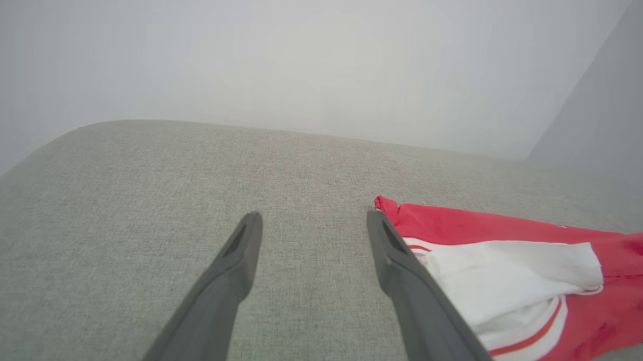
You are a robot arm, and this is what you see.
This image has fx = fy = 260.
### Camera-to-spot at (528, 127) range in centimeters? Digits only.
66.9

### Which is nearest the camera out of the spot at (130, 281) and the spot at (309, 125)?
spot at (130, 281)

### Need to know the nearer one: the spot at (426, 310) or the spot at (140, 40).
spot at (426, 310)

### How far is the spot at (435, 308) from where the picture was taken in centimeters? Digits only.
6.5

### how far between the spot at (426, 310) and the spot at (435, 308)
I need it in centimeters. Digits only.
0.2

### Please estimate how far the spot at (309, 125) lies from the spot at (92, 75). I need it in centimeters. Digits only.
45.7

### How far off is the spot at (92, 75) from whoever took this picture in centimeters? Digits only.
51.2

